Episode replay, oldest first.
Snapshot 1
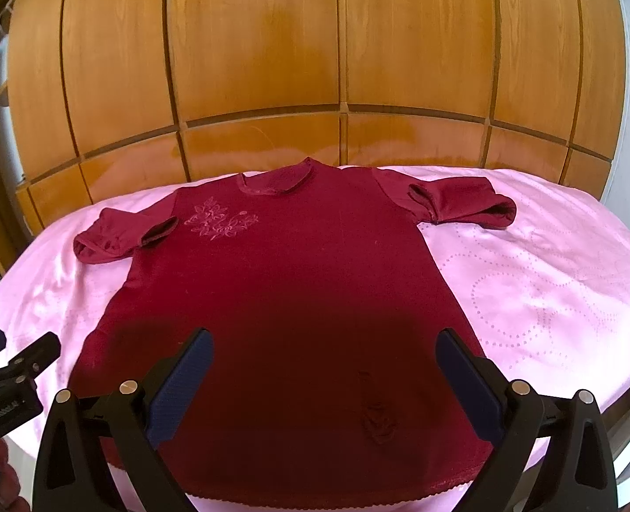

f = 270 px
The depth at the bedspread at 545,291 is 252 mm.
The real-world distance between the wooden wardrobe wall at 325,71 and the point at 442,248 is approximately 437 mm.
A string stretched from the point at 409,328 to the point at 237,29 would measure 631 mm.
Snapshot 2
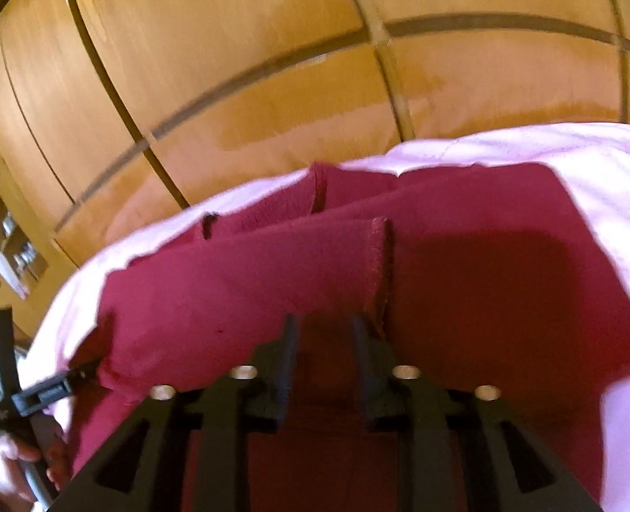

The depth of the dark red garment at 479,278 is 112 mm.
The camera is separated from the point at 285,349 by 90 mm.
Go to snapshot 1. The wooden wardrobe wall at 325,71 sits 481 mm from the camera.
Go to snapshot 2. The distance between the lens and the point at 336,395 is 105 mm.
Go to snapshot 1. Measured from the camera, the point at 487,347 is 210 mm away.
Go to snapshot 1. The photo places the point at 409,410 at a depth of 172 mm.
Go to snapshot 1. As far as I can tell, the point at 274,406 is 185 mm from the camera.
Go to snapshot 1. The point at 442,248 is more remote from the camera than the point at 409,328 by 96 mm.
